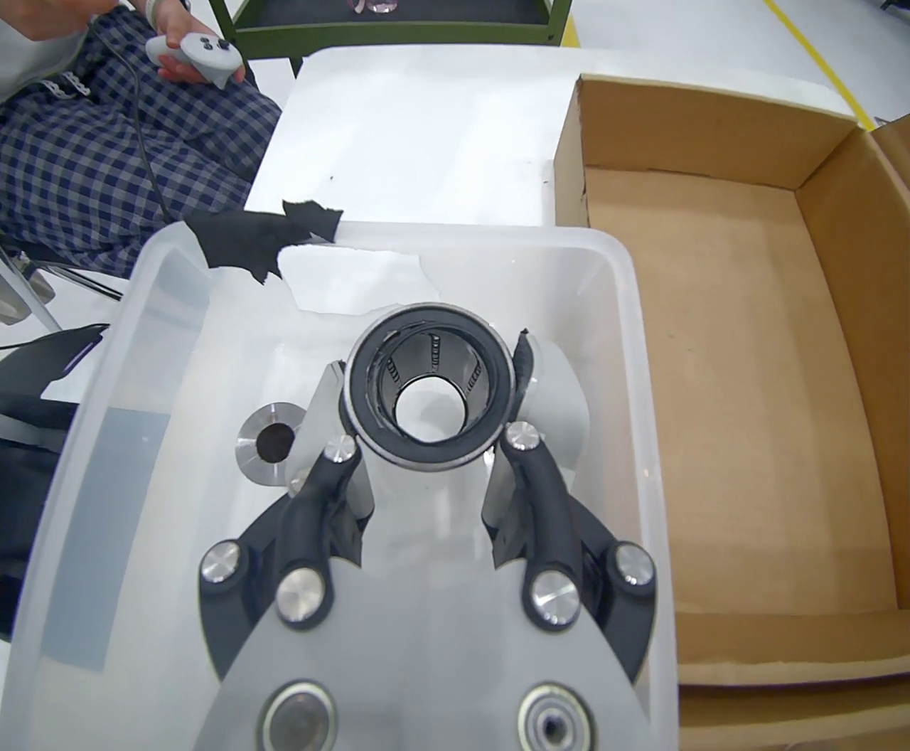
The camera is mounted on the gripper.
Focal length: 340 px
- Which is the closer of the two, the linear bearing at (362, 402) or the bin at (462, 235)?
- The linear bearing.
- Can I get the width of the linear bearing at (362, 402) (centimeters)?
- 5.1 cm.
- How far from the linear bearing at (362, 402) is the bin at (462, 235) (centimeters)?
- 7.7 cm.
